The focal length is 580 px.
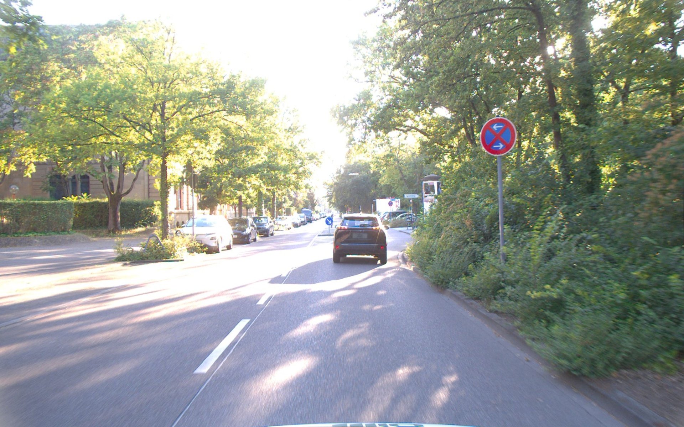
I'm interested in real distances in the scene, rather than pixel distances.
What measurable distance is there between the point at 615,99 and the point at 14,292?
41.0ft

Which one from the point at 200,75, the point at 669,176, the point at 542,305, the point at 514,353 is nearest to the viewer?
the point at 669,176

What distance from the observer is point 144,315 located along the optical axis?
29.2ft

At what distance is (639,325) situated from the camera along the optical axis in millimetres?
5452

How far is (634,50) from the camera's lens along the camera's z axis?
7251mm

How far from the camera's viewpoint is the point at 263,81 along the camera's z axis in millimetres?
21701

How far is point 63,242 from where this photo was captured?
2995 cm

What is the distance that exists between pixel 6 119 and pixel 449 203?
186ft

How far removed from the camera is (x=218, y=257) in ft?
70.9

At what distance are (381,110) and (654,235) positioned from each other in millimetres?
24575

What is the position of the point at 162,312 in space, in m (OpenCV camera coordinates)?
(-2.94, 1.55, 9.18)

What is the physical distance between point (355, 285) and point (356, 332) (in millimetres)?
5105

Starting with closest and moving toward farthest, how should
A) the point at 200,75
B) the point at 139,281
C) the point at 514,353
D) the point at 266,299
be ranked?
the point at 514,353 < the point at 266,299 < the point at 139,281 < the point at 200,75

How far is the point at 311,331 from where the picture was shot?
7571mm

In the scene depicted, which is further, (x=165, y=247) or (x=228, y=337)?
(x=165, y=247)

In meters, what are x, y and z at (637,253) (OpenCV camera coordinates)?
(3.52, 0.50, 6.97)

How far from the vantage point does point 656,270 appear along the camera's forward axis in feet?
19.1

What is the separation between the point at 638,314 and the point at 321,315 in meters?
4.42

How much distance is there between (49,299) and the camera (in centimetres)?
1095

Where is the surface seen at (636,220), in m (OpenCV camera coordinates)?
(3.40, 0.11, 6.77)

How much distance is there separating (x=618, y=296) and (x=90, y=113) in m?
19.2

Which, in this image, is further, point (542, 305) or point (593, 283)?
point (542, 305)
